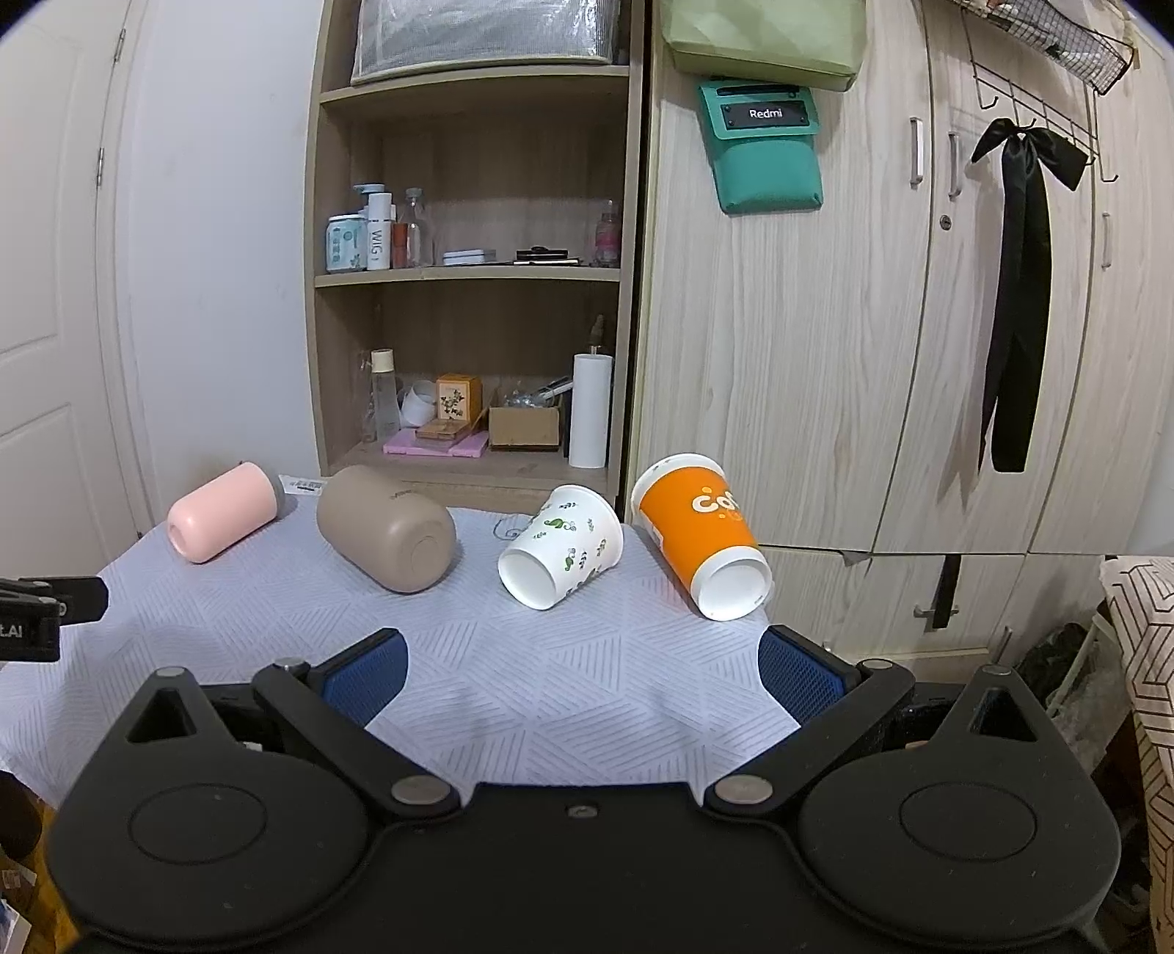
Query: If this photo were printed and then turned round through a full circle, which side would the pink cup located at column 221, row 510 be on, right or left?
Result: left
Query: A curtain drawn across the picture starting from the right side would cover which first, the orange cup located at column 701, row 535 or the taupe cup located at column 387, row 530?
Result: the orange cup
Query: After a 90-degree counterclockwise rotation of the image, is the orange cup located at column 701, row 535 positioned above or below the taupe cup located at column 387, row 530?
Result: above
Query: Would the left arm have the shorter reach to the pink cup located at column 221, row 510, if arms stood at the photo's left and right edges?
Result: yes
